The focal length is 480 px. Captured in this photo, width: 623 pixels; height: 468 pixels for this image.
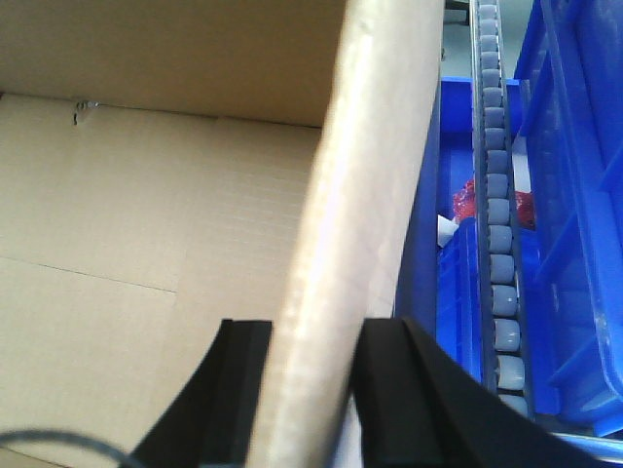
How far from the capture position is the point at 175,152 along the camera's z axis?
0.36 meters

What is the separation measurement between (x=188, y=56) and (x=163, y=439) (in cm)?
25.4

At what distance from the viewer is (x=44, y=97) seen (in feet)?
1.30

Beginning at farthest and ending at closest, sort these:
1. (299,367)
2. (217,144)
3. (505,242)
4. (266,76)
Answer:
(505,242) > (217,144) > (266,76) > (299,367)

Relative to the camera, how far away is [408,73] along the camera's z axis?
122 millimetres

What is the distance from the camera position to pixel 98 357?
12.70 inches

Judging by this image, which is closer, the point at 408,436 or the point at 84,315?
the point at 408,436

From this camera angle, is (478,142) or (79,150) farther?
(478,142)

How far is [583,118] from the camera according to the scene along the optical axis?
1.237ft

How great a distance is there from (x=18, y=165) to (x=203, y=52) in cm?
20.3

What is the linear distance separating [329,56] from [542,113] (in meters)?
0.36

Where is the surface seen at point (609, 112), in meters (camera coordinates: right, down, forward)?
(0.215, -0.074, 0.348)

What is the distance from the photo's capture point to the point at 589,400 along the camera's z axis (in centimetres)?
34.6

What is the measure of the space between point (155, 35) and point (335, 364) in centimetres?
24.4

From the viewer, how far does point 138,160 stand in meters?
0.36

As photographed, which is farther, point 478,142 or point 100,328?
point 478,142

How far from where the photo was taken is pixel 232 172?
346mm

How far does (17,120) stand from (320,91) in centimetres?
26.4

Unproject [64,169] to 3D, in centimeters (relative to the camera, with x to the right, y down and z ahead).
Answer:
(-18.8, -3.6, 37.1)

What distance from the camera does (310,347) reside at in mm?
75

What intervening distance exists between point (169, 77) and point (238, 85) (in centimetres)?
4.8

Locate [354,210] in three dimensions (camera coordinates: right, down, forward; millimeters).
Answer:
(8, -1, 86)

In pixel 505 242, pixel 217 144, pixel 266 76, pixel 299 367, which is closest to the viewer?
pixel 299 367
